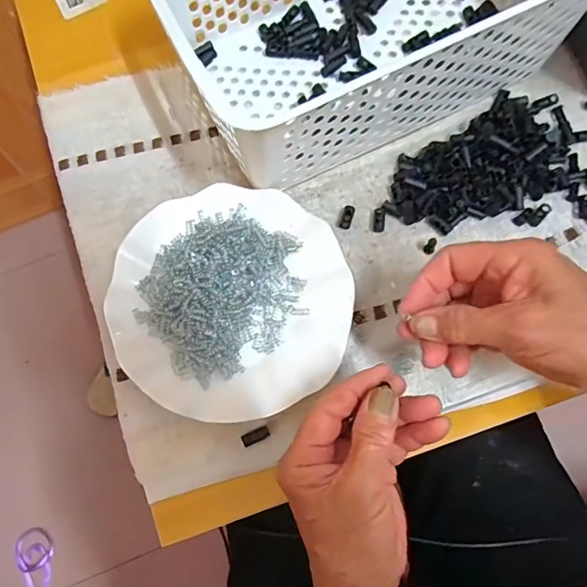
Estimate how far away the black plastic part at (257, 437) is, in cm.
35.4
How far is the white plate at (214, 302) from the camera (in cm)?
37.2
